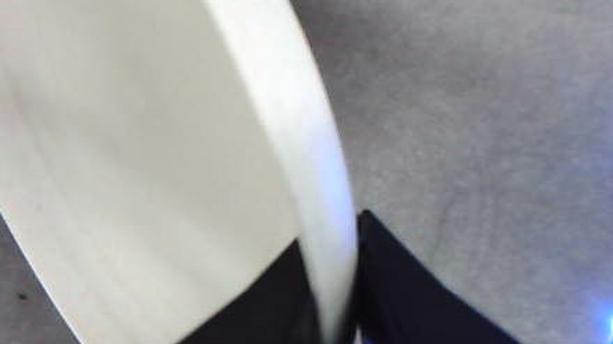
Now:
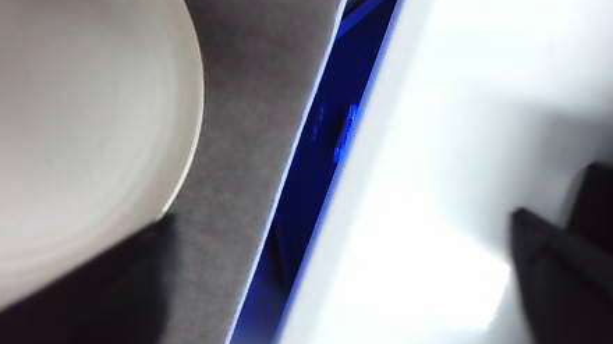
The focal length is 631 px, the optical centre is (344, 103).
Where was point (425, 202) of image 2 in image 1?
out of view
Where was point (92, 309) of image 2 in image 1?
on the gripper
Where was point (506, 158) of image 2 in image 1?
out of view
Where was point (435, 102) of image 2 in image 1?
out of view
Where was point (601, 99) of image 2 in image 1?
out of view
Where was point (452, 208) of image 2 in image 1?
out of view
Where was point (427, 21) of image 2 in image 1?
out of view
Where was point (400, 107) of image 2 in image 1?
out of view
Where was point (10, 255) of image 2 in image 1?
out of view
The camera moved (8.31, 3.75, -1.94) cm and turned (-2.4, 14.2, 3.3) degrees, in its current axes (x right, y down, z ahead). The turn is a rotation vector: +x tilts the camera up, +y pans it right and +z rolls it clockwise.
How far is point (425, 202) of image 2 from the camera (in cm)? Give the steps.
Match in image 1: out of view, so can't triangulate
Estimated depth ≈ 31.9 cm
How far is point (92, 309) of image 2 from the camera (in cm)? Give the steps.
Match in image 1: it moves with the camera, so can't triangulate
Estimated depth ≈ 9.4 cm
